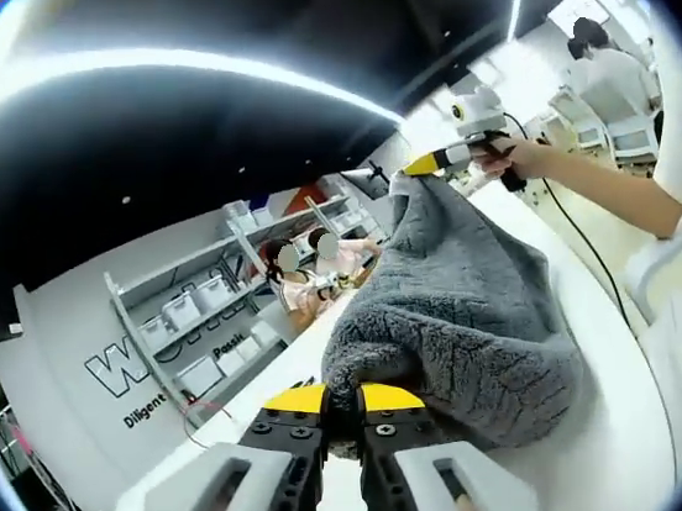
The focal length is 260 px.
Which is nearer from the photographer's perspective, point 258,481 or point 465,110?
point 258,481

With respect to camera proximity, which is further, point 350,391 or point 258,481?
point 350,391

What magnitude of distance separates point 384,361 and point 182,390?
2464 millimetres

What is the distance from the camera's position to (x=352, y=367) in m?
0.115

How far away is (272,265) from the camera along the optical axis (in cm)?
177.0

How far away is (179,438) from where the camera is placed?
5.354ft

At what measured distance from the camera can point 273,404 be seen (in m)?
0.083

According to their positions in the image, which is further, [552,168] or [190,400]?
[190,400]

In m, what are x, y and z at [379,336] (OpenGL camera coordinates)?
(0.020, -0.042, -0.131)

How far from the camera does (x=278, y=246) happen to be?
179.9 centimetres

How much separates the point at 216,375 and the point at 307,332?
1321 mm

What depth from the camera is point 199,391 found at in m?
1.804

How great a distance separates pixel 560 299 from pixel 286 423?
0.343 meters

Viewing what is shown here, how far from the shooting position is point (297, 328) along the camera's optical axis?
165.0cm

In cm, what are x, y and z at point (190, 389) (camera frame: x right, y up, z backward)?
(-130.2, -113.9, -176.7)

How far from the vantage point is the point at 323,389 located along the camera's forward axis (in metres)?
0.098
